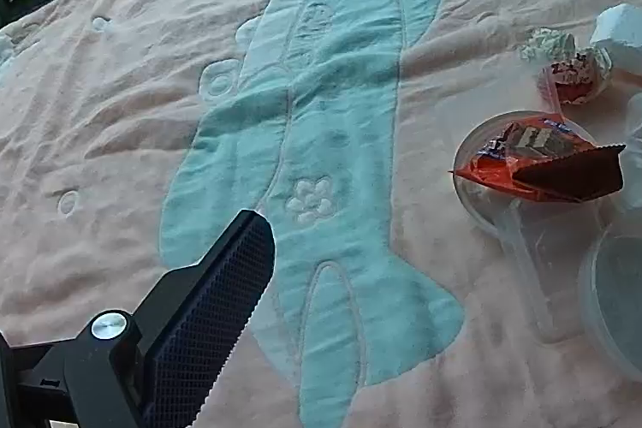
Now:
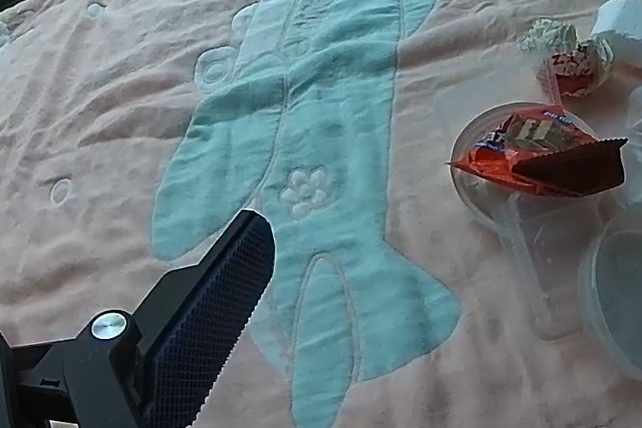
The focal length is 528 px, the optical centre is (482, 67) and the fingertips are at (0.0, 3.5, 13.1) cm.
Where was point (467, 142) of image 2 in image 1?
[469, 150]
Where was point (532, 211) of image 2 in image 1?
[533, 217]
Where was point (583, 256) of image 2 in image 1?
[583, 260]
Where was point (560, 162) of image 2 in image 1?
[560, 168]
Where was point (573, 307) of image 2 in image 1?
[574, 310]
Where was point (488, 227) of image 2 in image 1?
[490, 233]
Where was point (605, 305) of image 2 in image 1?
[606, 308]
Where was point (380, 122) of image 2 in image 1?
[383, 132]
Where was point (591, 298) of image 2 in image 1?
[591, 301]
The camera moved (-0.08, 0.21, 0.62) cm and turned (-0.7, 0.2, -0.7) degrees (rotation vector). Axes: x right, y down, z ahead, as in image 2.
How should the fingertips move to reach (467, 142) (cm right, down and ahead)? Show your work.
In image 1: (469, 150)
Lens distortion: small
Without the rotation = (469, 150) rotated by (0.7, -0.2, 0.7) degrees = (466, 143)
Disparity in x = 466 - 467 = -1 px, too small to triangulate
Depth ≈ 32.8 cm
Right of the camera = (x - centre x) * depth / focal length = (467 - 482) * 32.8 / 528 = -0.9 cm
Down from the camera = (y - centre y) * depth / focal length = (142 - 67) * 32.8 / 528 = 4.7 cm
Offset = (right, down, depth) - fingertips = (-0.9, 4.7, 32.8) - (0.0, 3.5, 13.1) = (-0.9, 1.2, 19.7) cm
Between the fingers? no
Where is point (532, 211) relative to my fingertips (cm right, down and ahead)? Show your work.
In image 1: (533, 217)
Lens distortion: small
Without the rotation = (533, 217) rotated by (0.7, -0.2, 0.7) degrees = (529, 211)
Disparity in x = 529 - 532 = -3 px, too small to triangulate
Depth ≈ 26.5 cm
Right of the camera ≈ 2.6 cm
Down from the camera ≈ 7.5 cm
Offset = (right, down, depth) - fingertips = (2.6, 7.5, 26.5) - (0.0, 3.5, 13.1) = (2.6, 4.0, 13.4) cm
Between the fingers? no
